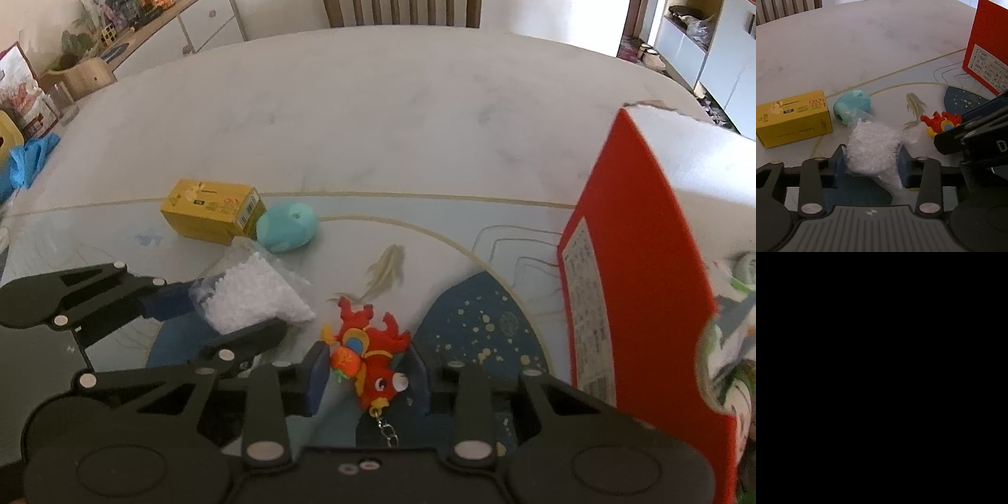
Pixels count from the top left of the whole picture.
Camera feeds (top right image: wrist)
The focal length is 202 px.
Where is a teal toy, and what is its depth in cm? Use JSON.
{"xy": [852, 106], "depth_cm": 18.8}
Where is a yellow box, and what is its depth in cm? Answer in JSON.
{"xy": [792, 118], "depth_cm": 16.2}
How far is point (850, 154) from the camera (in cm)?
13.9
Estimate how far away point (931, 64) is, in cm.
27.3
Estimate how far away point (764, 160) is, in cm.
16.4
